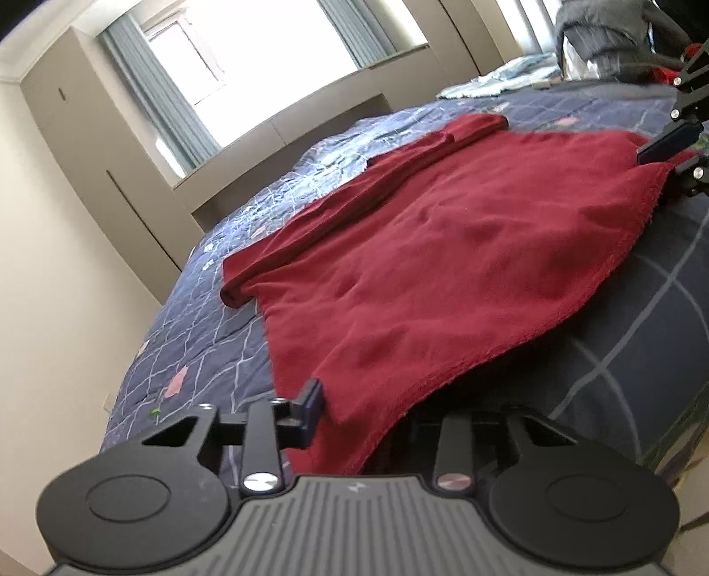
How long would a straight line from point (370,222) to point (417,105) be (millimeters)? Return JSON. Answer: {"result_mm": 1868}
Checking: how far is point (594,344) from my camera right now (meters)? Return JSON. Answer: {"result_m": 0.116}
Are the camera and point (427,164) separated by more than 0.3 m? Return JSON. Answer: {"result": true}
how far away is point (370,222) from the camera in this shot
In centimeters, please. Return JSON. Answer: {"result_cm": 36.1}
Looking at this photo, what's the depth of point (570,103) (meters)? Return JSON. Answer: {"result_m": 0.376}
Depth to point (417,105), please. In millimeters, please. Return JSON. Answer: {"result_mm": 1771}
